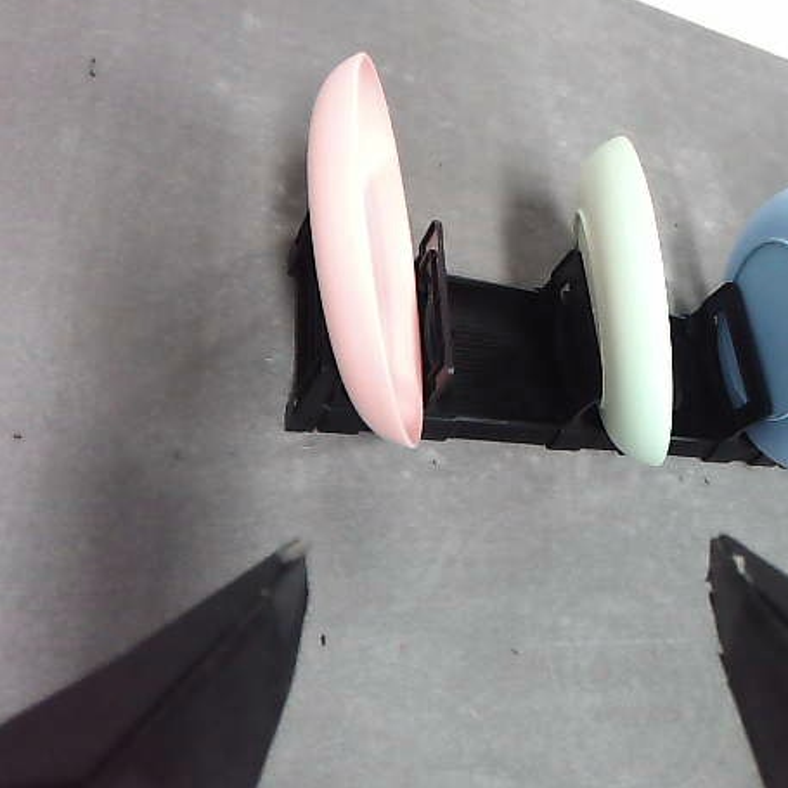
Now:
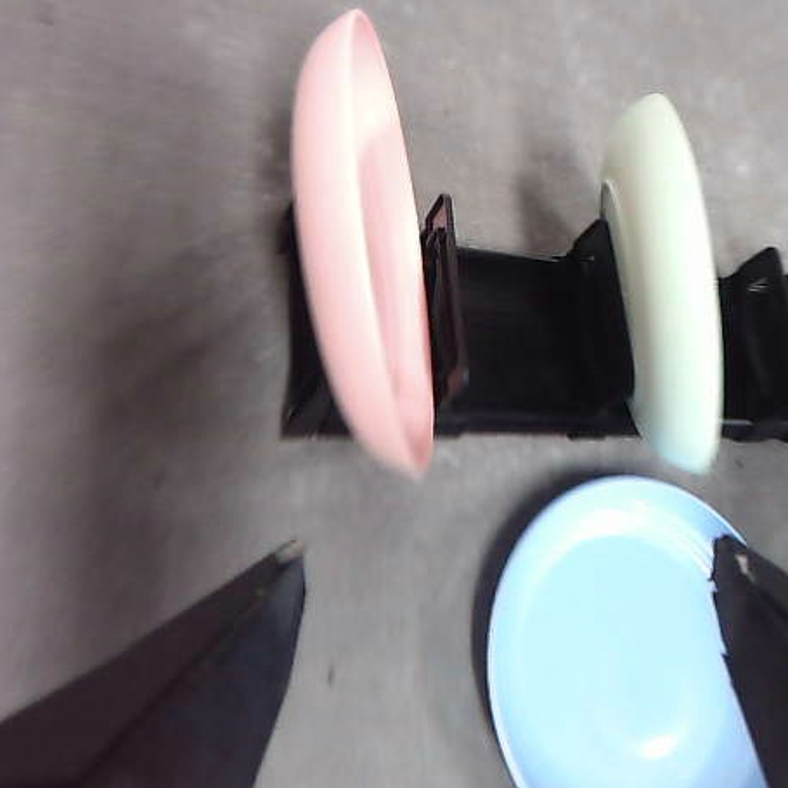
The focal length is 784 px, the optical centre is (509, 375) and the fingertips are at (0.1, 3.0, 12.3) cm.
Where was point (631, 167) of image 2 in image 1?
[598, 197]
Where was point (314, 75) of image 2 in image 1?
[325, 105]
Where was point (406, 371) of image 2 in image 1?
[398, 365]
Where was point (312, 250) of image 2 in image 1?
[322, 252]
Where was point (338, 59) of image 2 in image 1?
[346, 92]
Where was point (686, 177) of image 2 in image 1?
[643, 203]
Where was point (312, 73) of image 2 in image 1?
[323, 103]
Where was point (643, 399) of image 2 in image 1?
[607, 392]
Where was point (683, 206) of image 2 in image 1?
[641, 230]
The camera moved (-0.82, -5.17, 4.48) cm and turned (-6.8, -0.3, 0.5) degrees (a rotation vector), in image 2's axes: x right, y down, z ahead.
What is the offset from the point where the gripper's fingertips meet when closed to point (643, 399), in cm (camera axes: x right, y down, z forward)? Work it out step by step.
Match in image 1: (607, 392)
Lens distortion: small
With the camera's turn undone = (607, 392) rotated by (6.8, 0.3, -0.5) degrees = (611, 298)
Parallax in y = 298 - 399 = -101 px
Pixels from centre = 298 - 375 = -77 px
Depth = (focal length * move down - pixels from centre * move ahead) / parallax = (784 * (-5.17) - (-77) * 4.48) / (-101) = (-4053.28 - (-344.96)) / (-101) = -3708.32 / (-101) = 36.7 cm
Right of the camera = (x - centre x) * depth / focal length = (643 - 509) * 36.7 / 784 = 6.3 cm
Down from the camera = (y - centre y) * depth / focal length = (399 - 375) * 36.7 / 784 = 1.1 cm
Offset = (right, down, depth) - fingertips = (6.3, 1.1, 36.7) - (0.1, 3.0, 12.3) = (6.2, -1.9, 24.4) cm
Between the fingers? no
